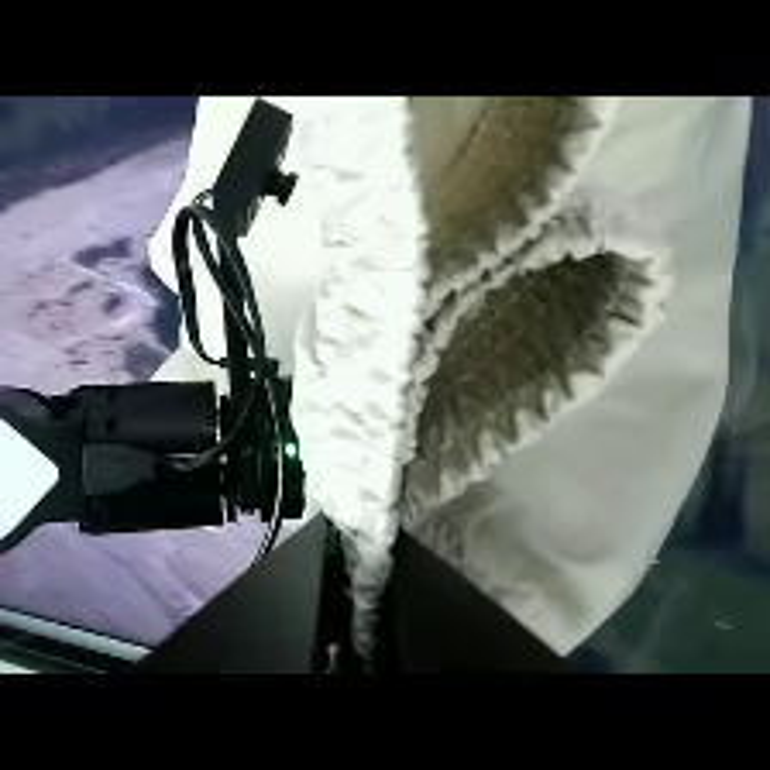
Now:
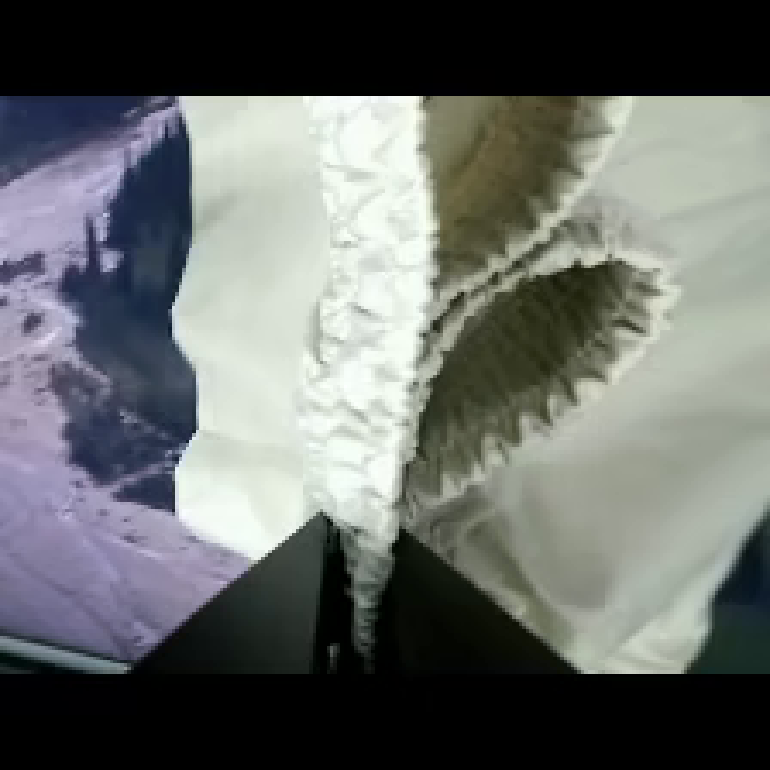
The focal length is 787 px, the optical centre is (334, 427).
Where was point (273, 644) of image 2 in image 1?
on the gripper
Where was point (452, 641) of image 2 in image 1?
on the gripper
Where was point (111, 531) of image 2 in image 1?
hidden
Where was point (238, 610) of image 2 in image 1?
on the gripper
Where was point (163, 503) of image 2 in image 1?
hidden
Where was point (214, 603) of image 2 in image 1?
on the gripper
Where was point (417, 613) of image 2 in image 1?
on the gripper
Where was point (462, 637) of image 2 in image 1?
on the gripper
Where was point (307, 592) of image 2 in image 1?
on the gripper
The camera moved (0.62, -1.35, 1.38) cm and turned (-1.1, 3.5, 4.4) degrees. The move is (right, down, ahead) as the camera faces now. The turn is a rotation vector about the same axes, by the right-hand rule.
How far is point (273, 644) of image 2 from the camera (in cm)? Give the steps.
Match in image 1: it moves with the camera, so can't triangulate
Depth ≈ 10.9 cm
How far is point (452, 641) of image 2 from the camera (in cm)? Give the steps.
Match in image 1: it moves with the camera, so can't triangulate
Depth ≈ 10.8 cm
